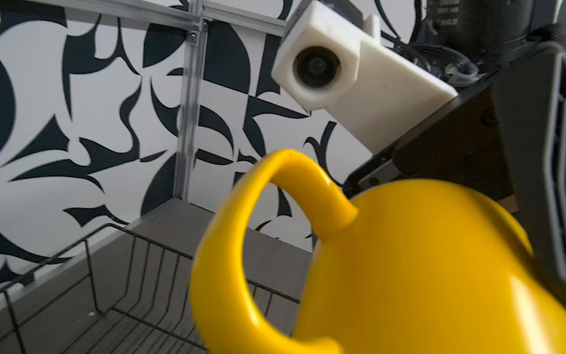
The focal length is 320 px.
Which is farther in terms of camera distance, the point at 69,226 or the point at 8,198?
the point at 69,226

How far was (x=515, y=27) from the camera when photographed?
0.177 metres

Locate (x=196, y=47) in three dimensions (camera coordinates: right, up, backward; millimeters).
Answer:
(-209, 287, -786)

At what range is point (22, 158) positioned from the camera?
0.477 meters

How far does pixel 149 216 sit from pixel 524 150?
2.605ft

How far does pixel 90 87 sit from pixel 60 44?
0.273ft

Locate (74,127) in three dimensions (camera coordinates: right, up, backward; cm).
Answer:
(-36.5, 8.0, -55.3)

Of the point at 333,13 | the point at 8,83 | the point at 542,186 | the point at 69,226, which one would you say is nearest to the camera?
the point at 542,186

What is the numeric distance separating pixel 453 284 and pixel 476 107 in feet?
0.259

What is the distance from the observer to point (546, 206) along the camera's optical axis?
0.085 m

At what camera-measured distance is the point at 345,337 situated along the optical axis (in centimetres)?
6.7

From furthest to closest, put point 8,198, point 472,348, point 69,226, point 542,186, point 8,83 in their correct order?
point 69,226 > point 8,198 > point 8,83 > point 542,186 > point 472,348

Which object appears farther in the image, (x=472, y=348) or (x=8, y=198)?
(x=8, y=198)

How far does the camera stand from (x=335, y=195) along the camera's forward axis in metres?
0.092

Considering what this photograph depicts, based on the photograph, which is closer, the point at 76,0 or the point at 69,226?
the point at 76,0

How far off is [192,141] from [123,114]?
0.236 metres

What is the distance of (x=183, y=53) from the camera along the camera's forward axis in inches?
30.76

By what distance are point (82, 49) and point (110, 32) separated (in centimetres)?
6.4

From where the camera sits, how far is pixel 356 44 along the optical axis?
5.38 inches

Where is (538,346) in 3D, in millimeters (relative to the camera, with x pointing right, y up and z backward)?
(52, -33, -63)

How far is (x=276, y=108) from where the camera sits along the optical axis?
2.562ft

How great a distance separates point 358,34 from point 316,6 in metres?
0.021

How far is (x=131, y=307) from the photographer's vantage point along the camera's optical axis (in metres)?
0.504
